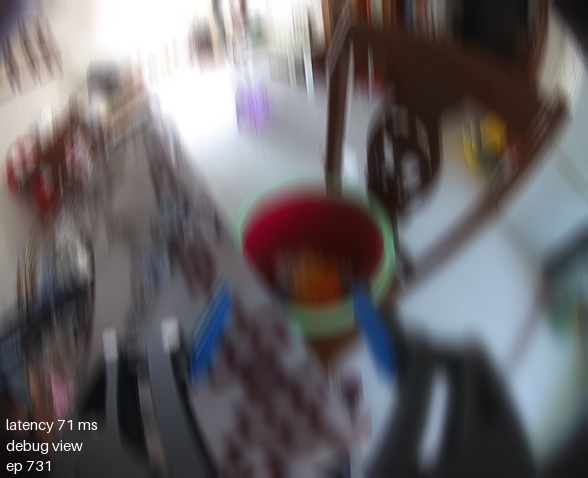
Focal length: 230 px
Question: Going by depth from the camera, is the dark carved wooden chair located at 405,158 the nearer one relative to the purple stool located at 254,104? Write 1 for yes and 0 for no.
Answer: 1

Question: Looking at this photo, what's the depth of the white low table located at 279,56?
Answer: approximately 147.6 cm

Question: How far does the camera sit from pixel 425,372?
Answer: approximately 5.1 cm

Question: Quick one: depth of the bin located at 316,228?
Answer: approximately 46.5 cm

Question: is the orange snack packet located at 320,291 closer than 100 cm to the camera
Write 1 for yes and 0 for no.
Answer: 1

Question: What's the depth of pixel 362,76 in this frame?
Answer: approximately 175.7 cm

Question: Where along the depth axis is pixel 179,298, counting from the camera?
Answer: approximately 24.0 cm

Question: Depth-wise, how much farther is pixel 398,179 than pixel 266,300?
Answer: approximately 15.7 cm

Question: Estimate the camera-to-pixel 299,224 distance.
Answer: approximately 45.6 cm

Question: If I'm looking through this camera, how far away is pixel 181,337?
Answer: approximately 7.1 cm

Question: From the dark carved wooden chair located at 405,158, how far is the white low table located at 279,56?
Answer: approximately 176.9 cm

